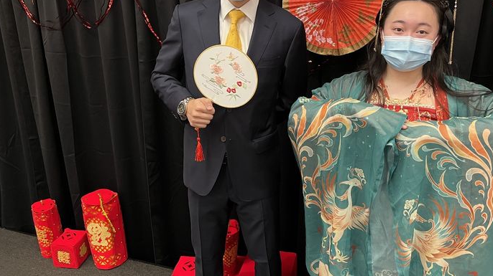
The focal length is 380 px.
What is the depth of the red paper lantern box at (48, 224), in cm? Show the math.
Edges: (38, 201), (50, 258)
Real span ≈ 33.1 cm
Span in the image = √((50 − 38)² + (258 − 201)²) = 58 px
Depth = focal length × real span / span in the image = 380 × 33.1 / 58 = 216.9 cm
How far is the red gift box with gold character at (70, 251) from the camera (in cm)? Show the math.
Edges: (68, 228), (68, 268)
Real span ≈ 22.1 cm
Span in the image = 268 − 228 = 40 px
Depth = focal length × real span / span in the image = 380 × 22.1 / 40 = 209.9 cm
